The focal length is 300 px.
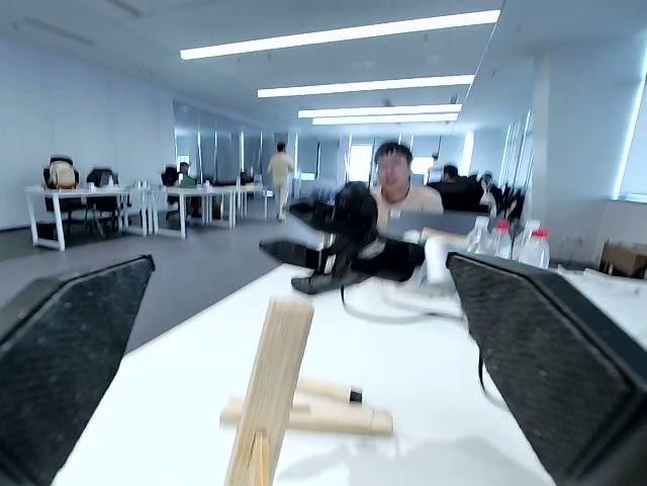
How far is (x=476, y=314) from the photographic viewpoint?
0.08 meters

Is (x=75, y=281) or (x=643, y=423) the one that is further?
(x=75, y=281)

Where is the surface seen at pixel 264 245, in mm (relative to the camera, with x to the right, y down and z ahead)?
(-66, -12, 367)

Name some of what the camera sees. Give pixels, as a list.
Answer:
- slanted leg [270, 390]

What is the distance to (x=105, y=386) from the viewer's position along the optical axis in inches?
2.96

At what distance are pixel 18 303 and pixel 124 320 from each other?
0.079ft

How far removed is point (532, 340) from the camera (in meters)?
0.06

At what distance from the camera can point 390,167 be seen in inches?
50.29

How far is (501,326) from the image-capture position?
0.07 metres

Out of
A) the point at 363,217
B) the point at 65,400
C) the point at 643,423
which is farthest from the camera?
the point at 363,217

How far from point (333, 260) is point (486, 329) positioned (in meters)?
0.27

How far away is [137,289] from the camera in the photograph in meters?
0.09

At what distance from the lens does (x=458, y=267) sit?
8.9 cm

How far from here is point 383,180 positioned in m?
1.31

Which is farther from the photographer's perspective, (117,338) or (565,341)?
(117,338)

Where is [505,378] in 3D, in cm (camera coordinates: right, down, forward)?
(4.3, 2.8, 7.0)

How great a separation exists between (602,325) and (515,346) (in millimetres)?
17
